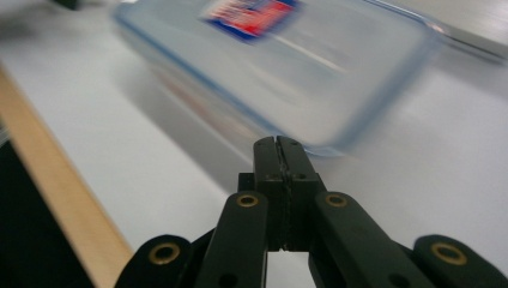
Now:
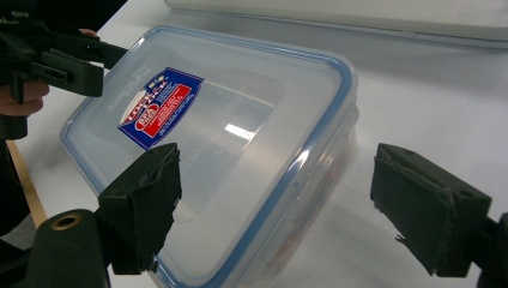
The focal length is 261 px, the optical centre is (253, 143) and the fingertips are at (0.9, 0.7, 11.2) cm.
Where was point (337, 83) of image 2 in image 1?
[423, 33]
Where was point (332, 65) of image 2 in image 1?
[418, 21]
